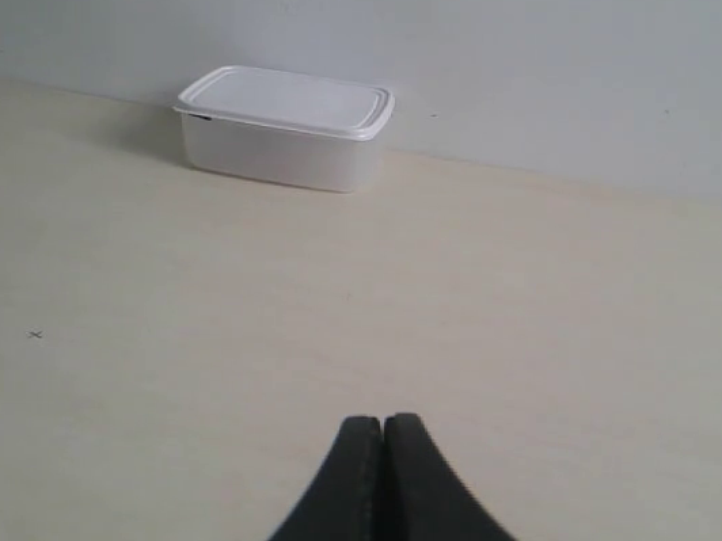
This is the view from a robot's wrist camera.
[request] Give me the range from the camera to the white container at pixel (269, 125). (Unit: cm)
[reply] 59.0 cm
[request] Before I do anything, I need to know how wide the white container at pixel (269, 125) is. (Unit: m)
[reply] 0.185 m
